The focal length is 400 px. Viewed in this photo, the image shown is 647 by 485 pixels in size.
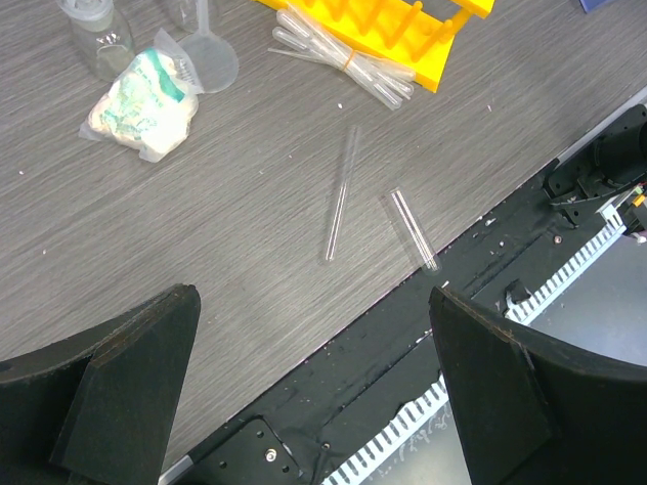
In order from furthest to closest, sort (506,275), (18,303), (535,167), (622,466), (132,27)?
(535,167) → (506,275) → (132,27) → (18,303) → (622,466)

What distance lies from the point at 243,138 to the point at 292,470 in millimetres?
319

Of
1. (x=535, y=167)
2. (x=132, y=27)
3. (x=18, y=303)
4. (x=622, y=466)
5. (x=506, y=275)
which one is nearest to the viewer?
(x=622, y=466)

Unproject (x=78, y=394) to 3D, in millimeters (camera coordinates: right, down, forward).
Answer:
(-45, 28, 73)

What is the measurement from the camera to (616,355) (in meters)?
0.476

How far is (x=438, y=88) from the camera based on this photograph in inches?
18.12

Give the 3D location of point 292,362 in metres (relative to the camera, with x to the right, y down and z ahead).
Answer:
(-0.030, 0.115, 0.384)

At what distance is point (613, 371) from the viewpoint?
0.069 meters

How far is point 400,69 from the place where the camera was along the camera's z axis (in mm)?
424

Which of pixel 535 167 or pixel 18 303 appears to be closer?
pixel 18 303

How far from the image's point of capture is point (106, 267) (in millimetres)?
354

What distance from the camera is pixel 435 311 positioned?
143mm

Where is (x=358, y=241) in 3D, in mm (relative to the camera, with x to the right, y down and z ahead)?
(36, 0, 415)

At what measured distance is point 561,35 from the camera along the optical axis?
0.516 meters

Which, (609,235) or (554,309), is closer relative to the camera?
(554,309)

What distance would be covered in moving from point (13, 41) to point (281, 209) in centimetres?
28.1

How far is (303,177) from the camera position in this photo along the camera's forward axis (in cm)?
40.8

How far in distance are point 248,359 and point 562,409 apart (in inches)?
13.14

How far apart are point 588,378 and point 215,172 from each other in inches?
14.40

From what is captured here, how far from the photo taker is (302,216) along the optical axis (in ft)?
1.323

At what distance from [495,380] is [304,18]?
16.41 inches

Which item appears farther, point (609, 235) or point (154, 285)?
point (609, 235)

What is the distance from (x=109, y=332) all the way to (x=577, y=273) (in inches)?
20.57
